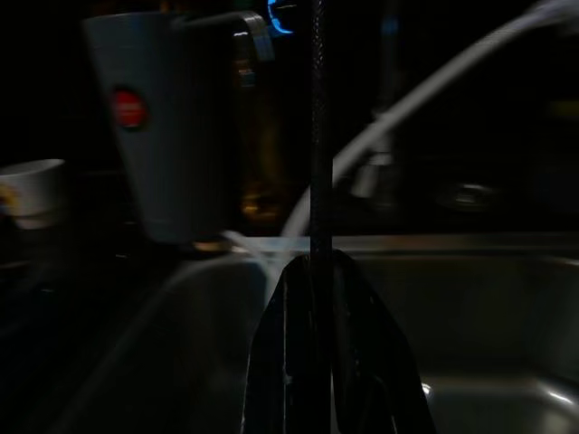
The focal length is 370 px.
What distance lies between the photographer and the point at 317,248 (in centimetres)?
9.2

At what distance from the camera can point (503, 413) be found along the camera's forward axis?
406 millimetres

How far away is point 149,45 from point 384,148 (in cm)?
26.1

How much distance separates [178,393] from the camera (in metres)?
0.40

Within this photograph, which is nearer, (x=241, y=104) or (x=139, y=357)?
(x=139, y=357)

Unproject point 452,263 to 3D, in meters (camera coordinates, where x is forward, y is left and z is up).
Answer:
(0.399, -0.182, -0.059)

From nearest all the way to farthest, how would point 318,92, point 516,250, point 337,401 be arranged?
point 337,401, point 318,92, point 516,250

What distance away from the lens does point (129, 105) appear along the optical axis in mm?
365

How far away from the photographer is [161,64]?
0.35 meters

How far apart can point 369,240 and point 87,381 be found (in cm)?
30.6

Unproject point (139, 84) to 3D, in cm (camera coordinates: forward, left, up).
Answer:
(35.7, 14.4, 12.3)

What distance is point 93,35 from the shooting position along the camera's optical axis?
358mm

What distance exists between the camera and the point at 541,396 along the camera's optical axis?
0.40 metres

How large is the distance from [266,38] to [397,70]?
0.17 metres

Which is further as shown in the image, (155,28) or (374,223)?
(374,223)

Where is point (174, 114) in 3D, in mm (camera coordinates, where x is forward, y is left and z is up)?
(370, 115, 97)

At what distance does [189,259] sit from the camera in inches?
17.43

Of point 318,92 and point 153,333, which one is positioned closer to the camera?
point 318,92

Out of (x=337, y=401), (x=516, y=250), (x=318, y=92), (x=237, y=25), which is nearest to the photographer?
(x=337, y=401)

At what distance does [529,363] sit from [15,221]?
681 mm

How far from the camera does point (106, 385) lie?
0.984 feet

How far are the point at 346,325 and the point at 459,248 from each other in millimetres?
377

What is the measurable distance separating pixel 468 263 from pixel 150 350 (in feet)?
1.13
